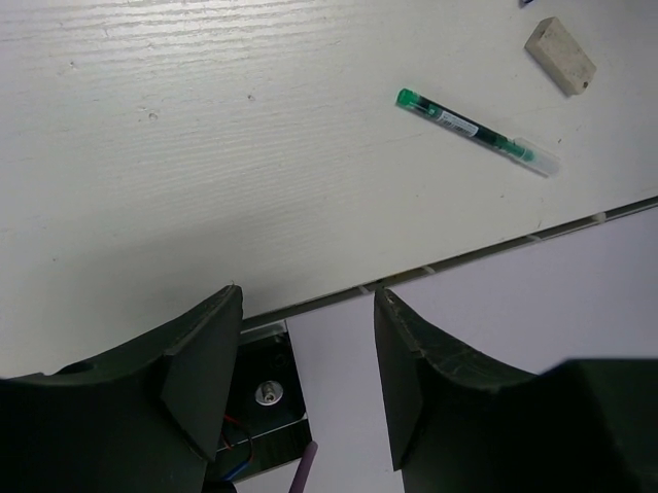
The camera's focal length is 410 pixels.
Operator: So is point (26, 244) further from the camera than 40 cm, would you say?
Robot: no
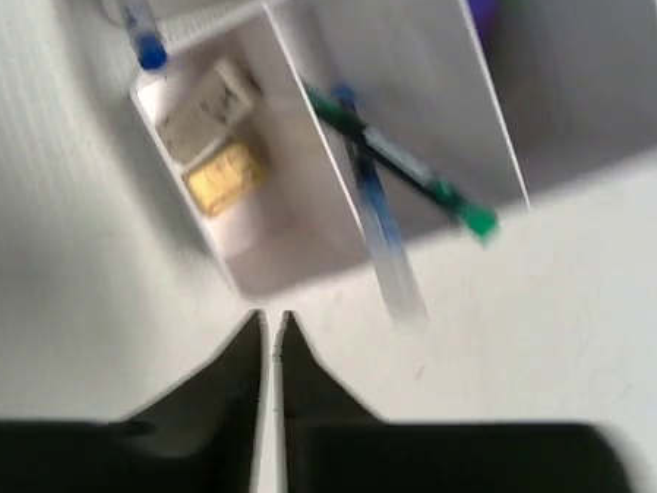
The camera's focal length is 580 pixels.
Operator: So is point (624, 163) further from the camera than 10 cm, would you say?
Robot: yes
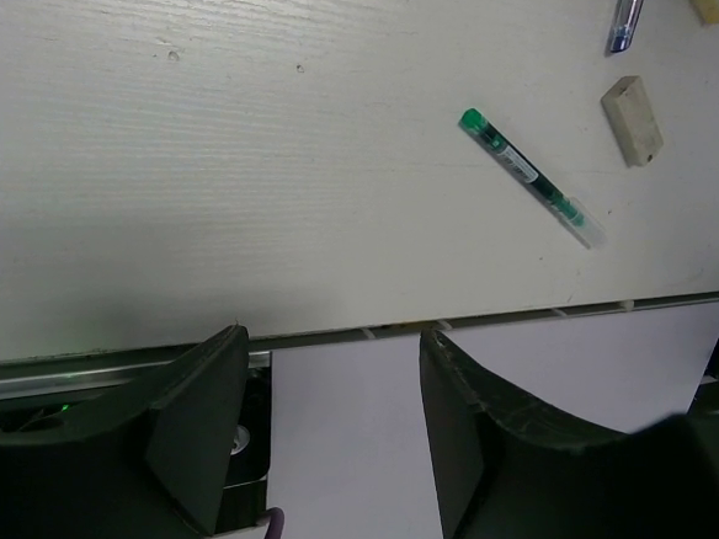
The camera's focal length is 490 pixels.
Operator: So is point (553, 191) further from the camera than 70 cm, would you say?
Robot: no
